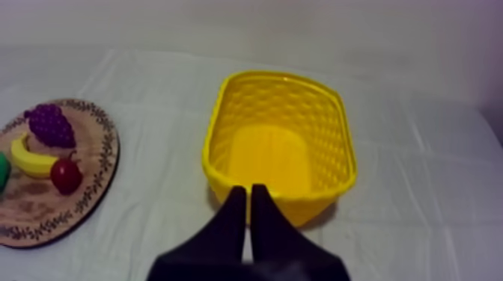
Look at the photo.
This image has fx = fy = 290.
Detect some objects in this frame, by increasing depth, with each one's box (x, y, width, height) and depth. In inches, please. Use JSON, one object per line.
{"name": "round wooden plate", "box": [0, 99, 119, 148], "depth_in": 12.8}
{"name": "red toy cherry", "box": [50, 158, 32, 37], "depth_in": 13.5}
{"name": "yellow toy banana", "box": [10, 133, 48, 45], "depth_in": 13.6}
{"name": "purple toy grapes", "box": [24, 104, 52, 44], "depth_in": 15.3}
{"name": "yellow plastic basket", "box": [202, 71, 155, 155], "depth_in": 19.3}

